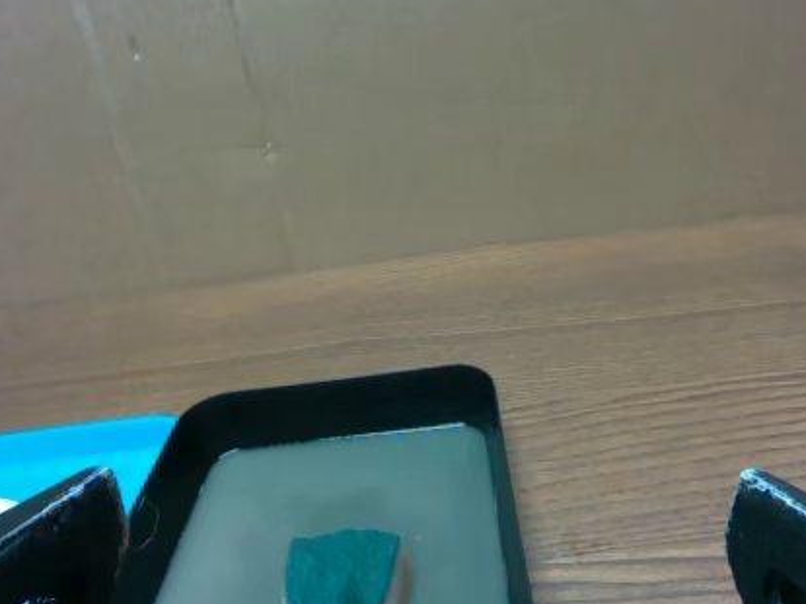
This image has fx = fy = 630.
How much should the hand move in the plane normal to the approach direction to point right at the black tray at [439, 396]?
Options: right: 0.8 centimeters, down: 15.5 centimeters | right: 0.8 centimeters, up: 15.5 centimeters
right: 0.8 centimeters, down: 15.5 centimeters
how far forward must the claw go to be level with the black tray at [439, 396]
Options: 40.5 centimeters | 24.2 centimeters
24.2 centimeters
